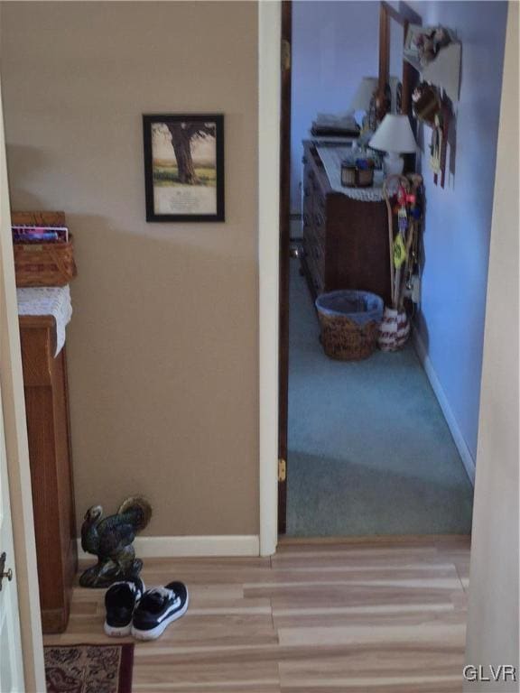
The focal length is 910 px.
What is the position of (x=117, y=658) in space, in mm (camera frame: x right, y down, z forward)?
(-441, 968, 2816)

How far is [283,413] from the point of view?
3.25 m

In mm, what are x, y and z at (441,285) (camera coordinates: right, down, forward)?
(883, -296, 4406)

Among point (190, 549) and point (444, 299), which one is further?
point (444, 299)

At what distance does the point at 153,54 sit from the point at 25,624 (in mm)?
1718

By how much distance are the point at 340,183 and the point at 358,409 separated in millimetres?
1362

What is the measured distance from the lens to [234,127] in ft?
9.40

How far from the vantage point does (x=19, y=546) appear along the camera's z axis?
1.95 m

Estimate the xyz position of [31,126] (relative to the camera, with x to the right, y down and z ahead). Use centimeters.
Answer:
(-72, -69, 285)

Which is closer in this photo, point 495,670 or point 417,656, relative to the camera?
point 495,670

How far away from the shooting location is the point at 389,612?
3.02 m

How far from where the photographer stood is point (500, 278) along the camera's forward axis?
1.87 metres

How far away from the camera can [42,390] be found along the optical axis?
107 inches

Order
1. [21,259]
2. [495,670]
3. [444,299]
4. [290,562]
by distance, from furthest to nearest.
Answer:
[444,299] → [290,562] → [21,259] → [495,670]

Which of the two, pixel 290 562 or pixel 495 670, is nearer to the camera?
pixel 495 670

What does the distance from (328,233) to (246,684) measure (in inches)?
115

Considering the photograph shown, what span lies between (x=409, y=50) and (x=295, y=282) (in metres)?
2.06

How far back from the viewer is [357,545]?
3.40 meters

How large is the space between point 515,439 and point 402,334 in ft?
10.7

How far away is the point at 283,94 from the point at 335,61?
11.9 ft

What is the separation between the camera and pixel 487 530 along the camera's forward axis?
2043 millimetres

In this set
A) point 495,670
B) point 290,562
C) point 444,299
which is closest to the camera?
point 495,670

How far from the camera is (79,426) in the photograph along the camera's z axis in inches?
124
